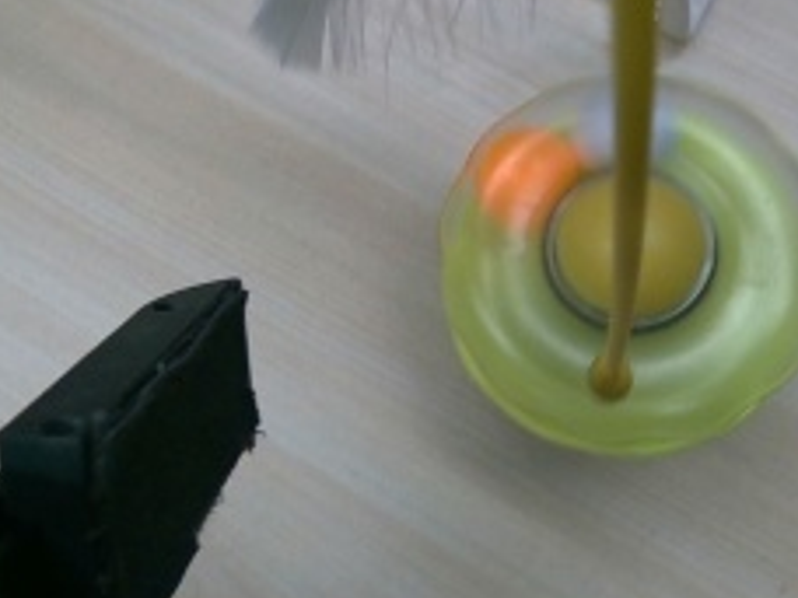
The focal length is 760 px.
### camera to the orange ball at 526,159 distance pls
Around 17.2 cm.

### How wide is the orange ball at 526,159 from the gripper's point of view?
Best guess: 2.2 cm.

